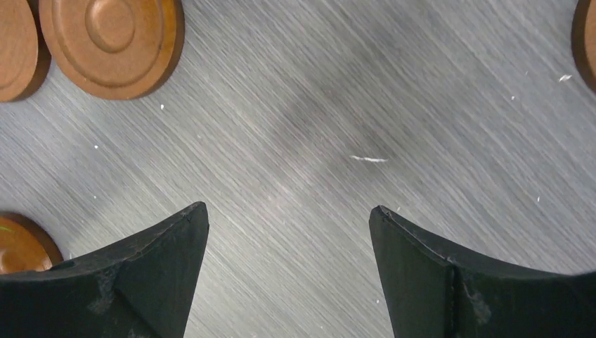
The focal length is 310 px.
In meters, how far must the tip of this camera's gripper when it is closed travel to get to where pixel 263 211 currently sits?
0.092

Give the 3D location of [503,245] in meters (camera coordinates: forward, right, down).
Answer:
(0.211, 0.146, 0.051)

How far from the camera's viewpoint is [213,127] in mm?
229

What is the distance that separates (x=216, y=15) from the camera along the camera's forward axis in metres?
0.209

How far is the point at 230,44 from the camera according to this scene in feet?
0.695

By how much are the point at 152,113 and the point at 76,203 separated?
11.8 cm

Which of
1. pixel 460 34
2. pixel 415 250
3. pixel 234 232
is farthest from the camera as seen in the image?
pixel 234 232

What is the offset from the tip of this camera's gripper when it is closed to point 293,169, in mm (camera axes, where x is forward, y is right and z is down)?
(76, 2, -21)

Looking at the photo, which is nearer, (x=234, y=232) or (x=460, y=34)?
(x=460, y=34)

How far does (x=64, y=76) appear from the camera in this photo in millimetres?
241

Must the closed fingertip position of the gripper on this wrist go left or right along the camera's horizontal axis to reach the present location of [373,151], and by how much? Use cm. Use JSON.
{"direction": "right", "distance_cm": 5.8}

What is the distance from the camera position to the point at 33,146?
26.4 centimetres

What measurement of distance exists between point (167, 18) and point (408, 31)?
160 mm

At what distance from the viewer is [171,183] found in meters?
0.247

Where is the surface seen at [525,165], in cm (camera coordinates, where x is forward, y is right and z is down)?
(19.6, 15.0, -0.5)

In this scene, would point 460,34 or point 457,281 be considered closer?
point 457,281

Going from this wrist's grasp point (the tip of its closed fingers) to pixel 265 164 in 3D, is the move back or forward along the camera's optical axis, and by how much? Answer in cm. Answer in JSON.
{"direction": "forward", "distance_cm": 7.9}

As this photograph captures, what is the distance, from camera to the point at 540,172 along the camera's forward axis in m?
0.195

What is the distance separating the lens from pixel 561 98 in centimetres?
18.3

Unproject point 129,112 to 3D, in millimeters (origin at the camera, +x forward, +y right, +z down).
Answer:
(239, -130, -48)

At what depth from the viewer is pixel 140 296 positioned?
84 mm

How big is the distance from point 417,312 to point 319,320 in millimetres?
181

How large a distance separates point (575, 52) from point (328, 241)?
0.633 feet

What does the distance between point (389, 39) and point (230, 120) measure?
12.1cm

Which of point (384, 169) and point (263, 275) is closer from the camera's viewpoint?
point (384, 169)

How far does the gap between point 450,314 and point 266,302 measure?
21.0 centimetres

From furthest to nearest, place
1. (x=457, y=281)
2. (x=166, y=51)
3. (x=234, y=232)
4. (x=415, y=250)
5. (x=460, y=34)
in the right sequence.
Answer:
1. (x=234, y=232)
2. (x=166, y=51)
3. (x=460, y=34)
4. (x=415, y=250)
5. (x=457, y=281)
